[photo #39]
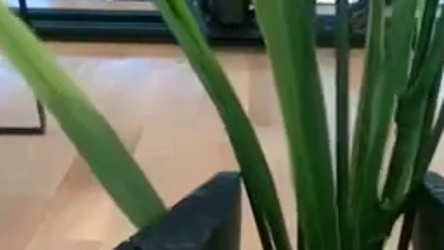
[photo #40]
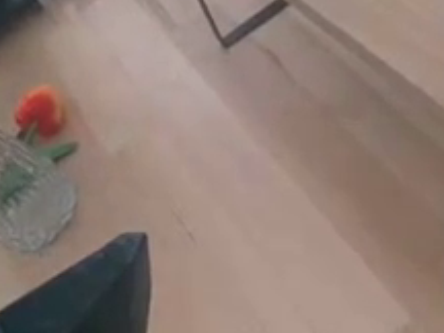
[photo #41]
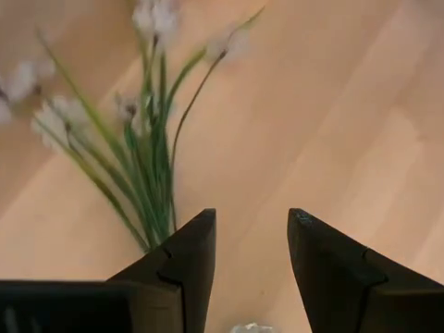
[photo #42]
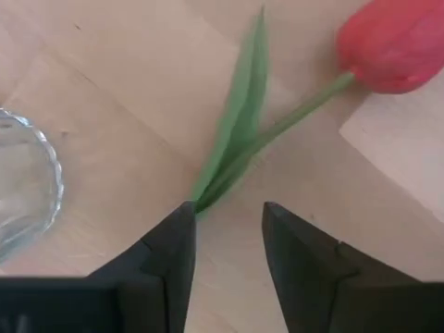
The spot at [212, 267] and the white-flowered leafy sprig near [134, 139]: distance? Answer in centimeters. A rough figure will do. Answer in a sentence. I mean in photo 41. Measured point to point, the spot at [212, 267] and the white-flowered leafy sprig near [134, 139] are 14 centimeters apart.
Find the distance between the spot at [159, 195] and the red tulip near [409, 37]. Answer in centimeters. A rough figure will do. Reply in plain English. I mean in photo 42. Straight-line distance, the spot at [159, 195] to the red tulip near [409, 37]: 11 centimeters.
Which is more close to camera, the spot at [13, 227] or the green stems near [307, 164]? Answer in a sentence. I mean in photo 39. Of the spot at [13, 227] and the green stems near [307, 164], nearest the camera position is the green stems near [307, 164].
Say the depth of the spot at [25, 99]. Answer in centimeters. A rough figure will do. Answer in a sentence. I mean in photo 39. In camera coordinates, the spot at [25, 99] has a depth of 57 centimeters.
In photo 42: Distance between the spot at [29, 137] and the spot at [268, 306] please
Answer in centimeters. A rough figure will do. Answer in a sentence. The spot at [29, 137] and the spot at [268, 306] sit about 13 centimeters from each other.
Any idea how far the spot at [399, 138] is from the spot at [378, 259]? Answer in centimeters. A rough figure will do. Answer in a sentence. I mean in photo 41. Measured in 3D, the distance from the spot at [399, 138] to the spot at [378, 259] is 27 centimeters.
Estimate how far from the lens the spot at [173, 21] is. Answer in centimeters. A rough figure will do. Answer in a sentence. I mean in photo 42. In camera coordinates, the spot at [173, 21] has a depth of 11 centimeters.
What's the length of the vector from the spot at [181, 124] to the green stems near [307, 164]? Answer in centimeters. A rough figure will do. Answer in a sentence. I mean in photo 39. The Euclidean distance from the spot at [181, 124] to the green stems near [307, 164] measures 44 centimeters.
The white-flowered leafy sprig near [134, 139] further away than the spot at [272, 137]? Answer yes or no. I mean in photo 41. no
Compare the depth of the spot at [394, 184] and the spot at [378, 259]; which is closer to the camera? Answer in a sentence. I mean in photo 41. Comparing the spot at [394, 184] with the spot at [378, 259], the nearer to the camera is the spot at [378, 259].
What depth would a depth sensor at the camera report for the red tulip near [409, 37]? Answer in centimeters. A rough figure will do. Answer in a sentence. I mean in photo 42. The distance between the camera and the red tulip near [409, 37] comes out to 10 centimeters.
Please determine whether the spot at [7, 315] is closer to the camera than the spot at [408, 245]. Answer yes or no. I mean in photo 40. yes
